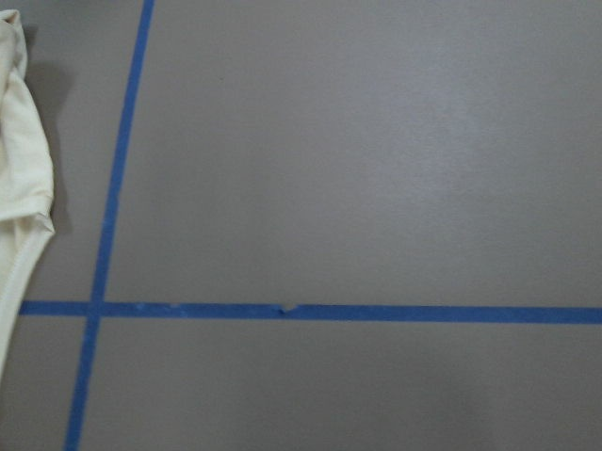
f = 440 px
Q: Is the spot at (588,25) farther from the camera than the spot at (264,274), or is it the other way around?
A: the spot at (588,25)
Q: please estimate depth for the spot at (426,121)
Round it.
A: 32 cm
Q: In this picture, how far from the camera is the spot at (388,75)? Round it.
A: 34 cm
Q: What depth would a depth sensor at the camera report for the spot at (255,368)? Round it.
A: 27 cm
Q: Is distance camera to the spot at (355,371) smaller than 50 cm? (yes/no)
A: yes
Q: Less than 40 cm between the lens and the spot at (506,378)? (yes/no)
A: yes
